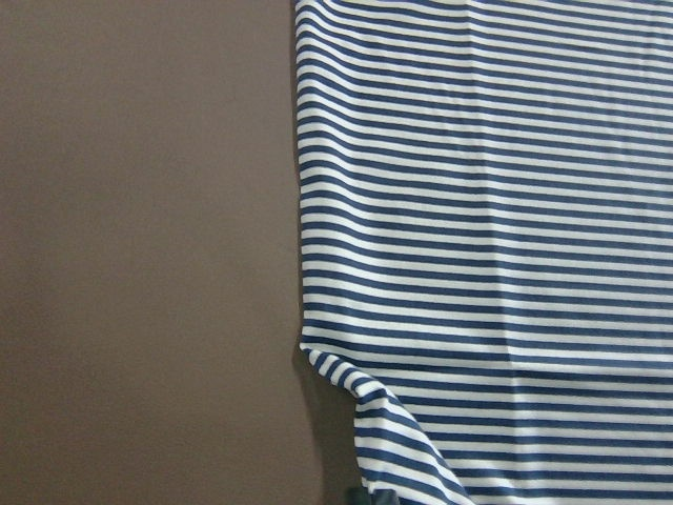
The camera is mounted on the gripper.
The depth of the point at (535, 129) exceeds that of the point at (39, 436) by 2.1 inches.
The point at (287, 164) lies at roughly 8.1 inches from the camera.
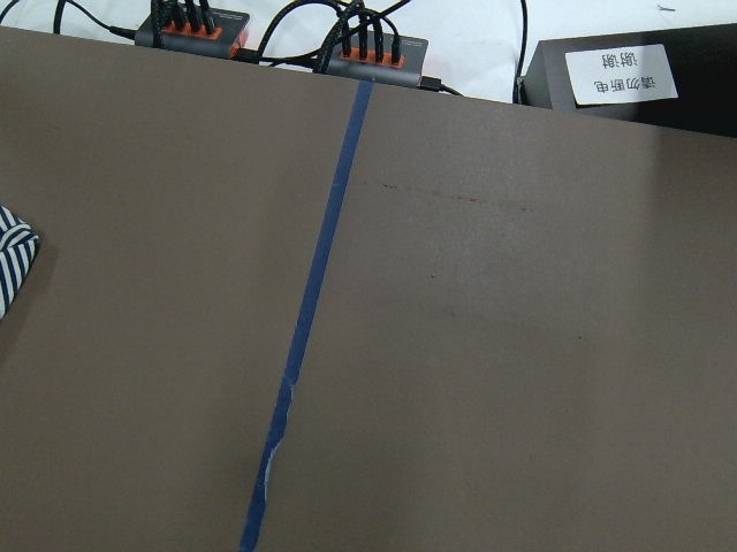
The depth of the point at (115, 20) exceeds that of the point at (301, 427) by 8.0 inches.
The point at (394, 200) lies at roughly 14.5 inches from the camera.
